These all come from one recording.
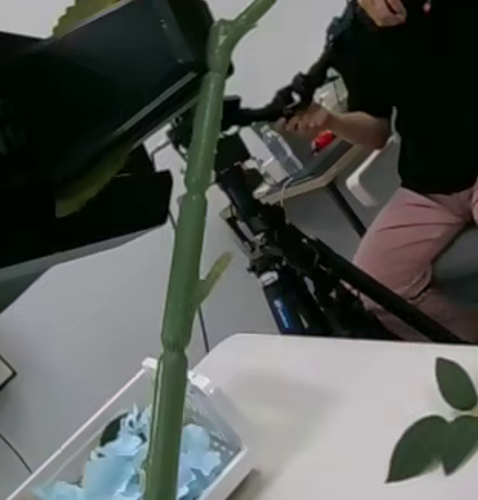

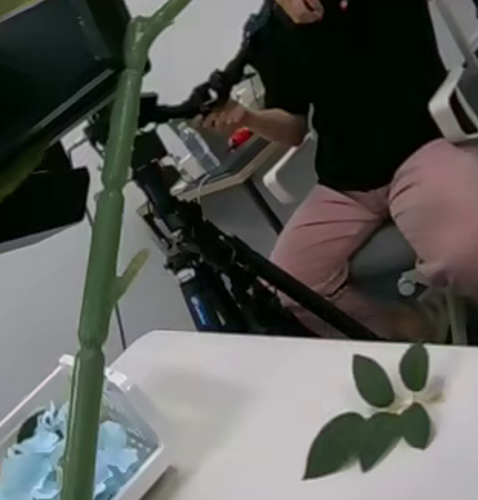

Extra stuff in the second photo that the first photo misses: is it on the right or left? Right.
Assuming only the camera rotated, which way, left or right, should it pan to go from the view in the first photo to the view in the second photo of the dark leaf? Right.
